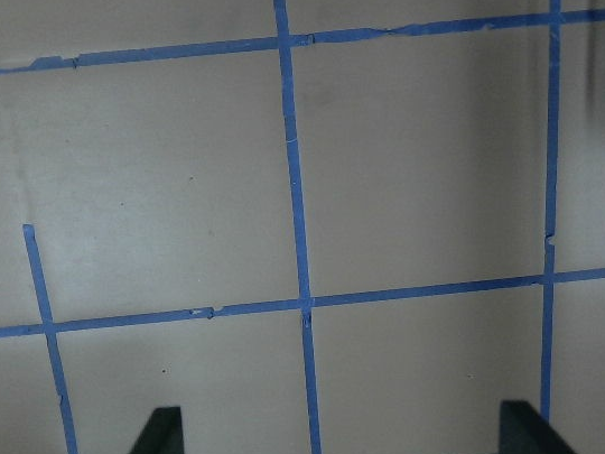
(1) Tell me how far into the scene point 257,429 sits, measured from the camera. Roughly is fine. Reply in plain English.
Solution: The distance from the camera to point 257,429 is 530 mm.
(2) Report the depth value at point 66,354. Roughly is fine. Reply in plain English.
Solution: In camera coordinates, point 66,354 has a depth of 502 mm.
(3) 1000 mm: is point 158,40 farther than that from the camera?
Solution: No
(4) Along the viewing direction, how far away is point 256,216? Roughly is fine. Reply in plain English.
Solution: In this image, the depth of point 256,216 is roughly 479 mm.
(5) Estimate how far from the lens point 312,49 is. Roughly is fine. Reply in plain English.
Solution: The camera sees point 312,49 at a depth of 448 mm.
(6) Estimate depth: point 17,309. Roughly is fine. Reply in plain English.
Solution: Point 17,309 has a depth from the camera of 489 mm.
(7) How far would I have to move to get from point 158,40 to point 17,309 in a straight line? Roughly is fine. Reply in plain English.
Solution: The Euclidean distance from point 158,40 to point 17,309 measures 283 mm.
